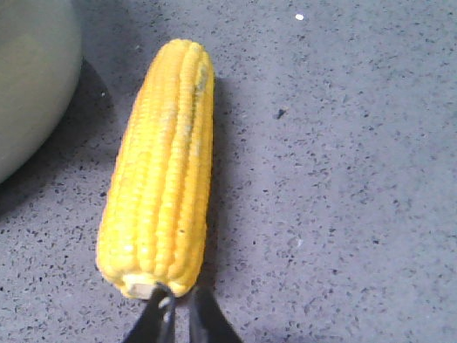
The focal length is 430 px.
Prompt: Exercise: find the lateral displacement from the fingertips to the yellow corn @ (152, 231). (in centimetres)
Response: The lateral offset of the yellow corn from the gripper fingertips is 1.2 centimetres to the left.

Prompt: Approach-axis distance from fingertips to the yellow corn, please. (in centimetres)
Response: Only counting the approach direction, the yellow corn is forward of the fingertip plane by 6.4 centimetres.

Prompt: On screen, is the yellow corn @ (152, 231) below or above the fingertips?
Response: In the frame, the yellow corn @ (152, 231) is above the fingertips.

